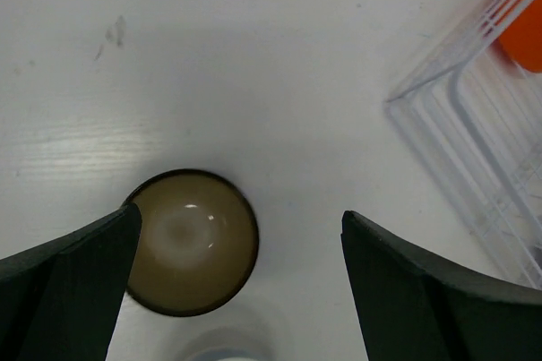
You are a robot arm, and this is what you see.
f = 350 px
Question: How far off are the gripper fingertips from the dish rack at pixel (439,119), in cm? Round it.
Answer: 35 centimeters

